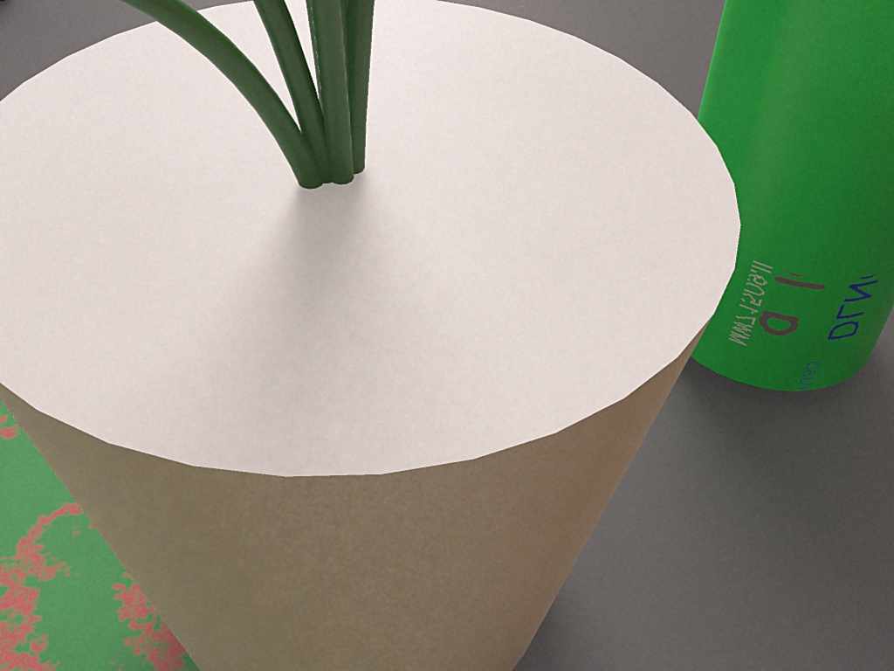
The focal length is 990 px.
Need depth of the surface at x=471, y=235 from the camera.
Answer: Somewhere near 5.9 in.
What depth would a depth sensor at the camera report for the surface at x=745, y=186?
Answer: The depth is 9.7 in.
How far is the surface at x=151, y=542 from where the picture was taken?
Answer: Approximately 5.6 in.
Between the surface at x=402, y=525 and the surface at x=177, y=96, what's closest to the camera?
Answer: The nearer one is the surface at x=402, y=525.
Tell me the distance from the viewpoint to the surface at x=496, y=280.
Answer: The camera is 5.6 in from the surface at x=496, y=280.
